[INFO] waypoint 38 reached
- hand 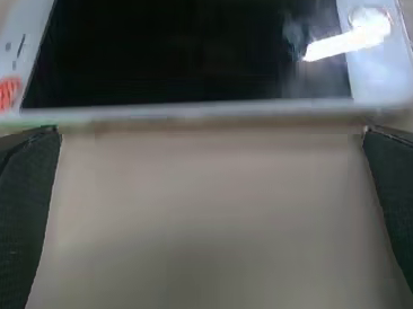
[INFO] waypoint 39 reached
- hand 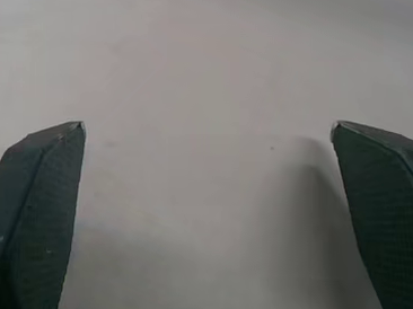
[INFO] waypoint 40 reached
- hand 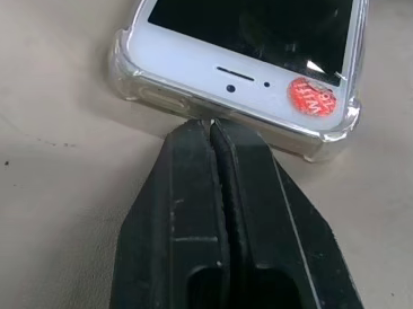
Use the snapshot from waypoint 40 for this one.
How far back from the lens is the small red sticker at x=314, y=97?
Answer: about 11.0 centimeters
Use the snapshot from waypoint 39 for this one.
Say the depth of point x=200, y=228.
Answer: about 9.8 centimeters
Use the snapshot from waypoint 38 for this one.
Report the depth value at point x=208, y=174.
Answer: about 10.4 centimeters
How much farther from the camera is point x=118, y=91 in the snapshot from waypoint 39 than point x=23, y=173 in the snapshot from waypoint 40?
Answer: 2.9 centimeters
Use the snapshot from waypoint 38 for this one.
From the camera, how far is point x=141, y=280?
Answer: about 9.3 centimeters
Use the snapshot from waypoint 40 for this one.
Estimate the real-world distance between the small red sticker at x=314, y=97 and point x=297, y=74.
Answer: about 0.8 centimeters
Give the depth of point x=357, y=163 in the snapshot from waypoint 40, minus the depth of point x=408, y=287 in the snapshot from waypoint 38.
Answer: 2.4 centimeters
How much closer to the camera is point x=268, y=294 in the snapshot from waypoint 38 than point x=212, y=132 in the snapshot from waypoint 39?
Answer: 2.6 centimeters
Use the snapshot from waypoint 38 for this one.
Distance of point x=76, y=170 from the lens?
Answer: about 10.8 centimeters
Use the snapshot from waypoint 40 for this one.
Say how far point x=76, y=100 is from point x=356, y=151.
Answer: about 7.1 centimeters
